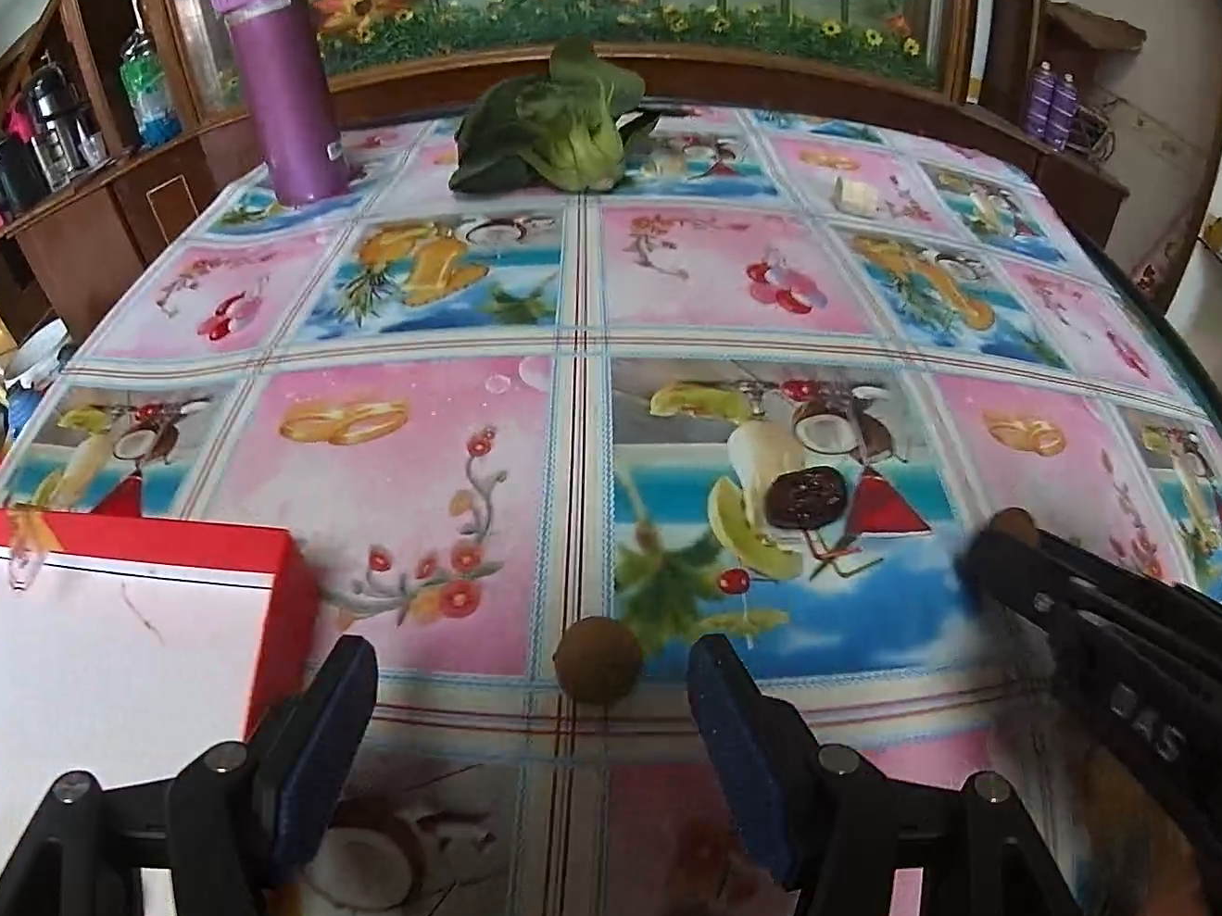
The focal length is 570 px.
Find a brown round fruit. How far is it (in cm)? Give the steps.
Pixel: (597, 674)
Endpoints: (558, 643), (638, 679)
Size in the image = √((638 - 558)² + (679 - 643)²) = 88 px
Physical size ≈ 2.1 cm
Depth = focal length · physical size / size in the image = 570 · 2.1 / 88 = 13.6 cm
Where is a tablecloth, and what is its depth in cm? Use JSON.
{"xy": [397, 466], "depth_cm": 19.3}
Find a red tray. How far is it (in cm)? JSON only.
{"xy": [282, 577], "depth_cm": 13.6}
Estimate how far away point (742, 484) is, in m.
0.176
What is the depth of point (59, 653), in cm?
14.4
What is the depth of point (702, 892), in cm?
10.5
